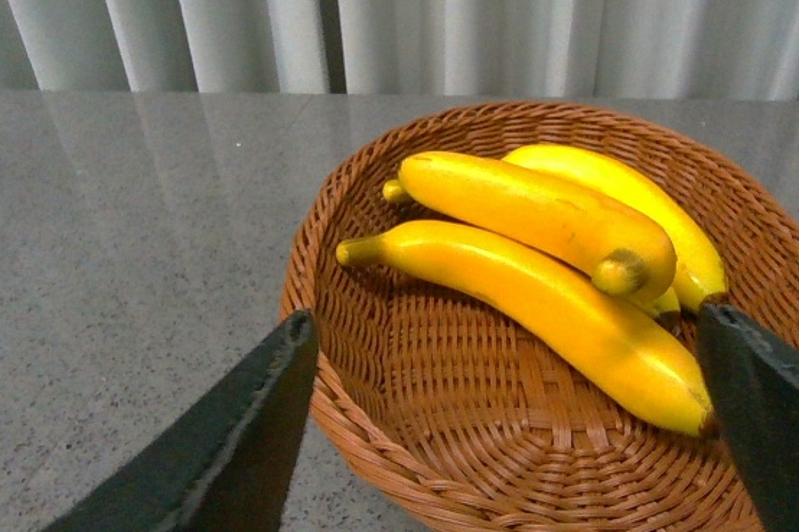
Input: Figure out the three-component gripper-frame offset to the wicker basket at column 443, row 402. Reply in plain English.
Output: Relative to the jaws and in their own frame, the wicker basket is 0.8 centimetres left, 14.7 centimetres down and 10.5 centimetres forward.
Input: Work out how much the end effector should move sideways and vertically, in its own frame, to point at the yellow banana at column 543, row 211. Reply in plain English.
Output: Aligning the claw with the yellow banana at column 543, row 211 in the gripper's own frame takes 4.4 centimetres right and 8.8 centimetres down.
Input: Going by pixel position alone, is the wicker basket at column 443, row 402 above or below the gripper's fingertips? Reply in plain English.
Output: In the image, the wicker basket at column 443, row 402 is below the gripper's fingertips.
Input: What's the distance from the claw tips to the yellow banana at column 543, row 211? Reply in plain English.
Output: The yellow banana at column 543, row 211 is located 20.4 centimetres from the end effector's fingertips.
